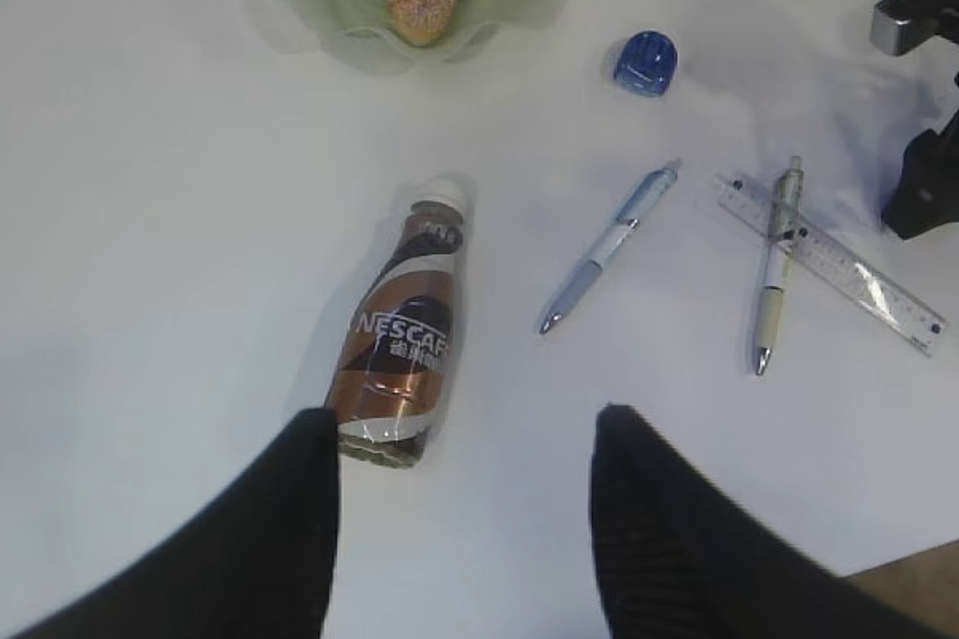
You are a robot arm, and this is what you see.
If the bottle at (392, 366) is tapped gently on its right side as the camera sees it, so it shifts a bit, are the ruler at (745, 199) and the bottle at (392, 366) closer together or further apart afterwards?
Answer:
further apart
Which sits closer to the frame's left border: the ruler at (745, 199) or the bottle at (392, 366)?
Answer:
the bottle
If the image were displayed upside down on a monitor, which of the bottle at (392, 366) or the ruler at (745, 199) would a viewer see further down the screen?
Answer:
the ruler
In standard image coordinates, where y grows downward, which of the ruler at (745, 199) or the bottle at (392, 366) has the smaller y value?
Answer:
the ruler
